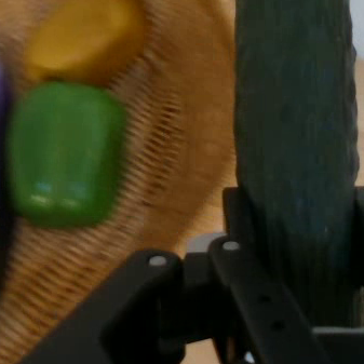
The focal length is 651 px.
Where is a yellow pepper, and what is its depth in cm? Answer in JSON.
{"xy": [86, 31], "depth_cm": 40.2}
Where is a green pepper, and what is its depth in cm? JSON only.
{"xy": [65, 154], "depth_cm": 36.4}
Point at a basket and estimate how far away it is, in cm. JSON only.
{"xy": [189, 15], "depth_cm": 41.2}
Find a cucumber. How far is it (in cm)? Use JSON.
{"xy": [292, 48], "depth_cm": 15.1}
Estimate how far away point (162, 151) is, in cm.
41.6
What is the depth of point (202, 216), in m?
0.36
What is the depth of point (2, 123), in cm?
41.2
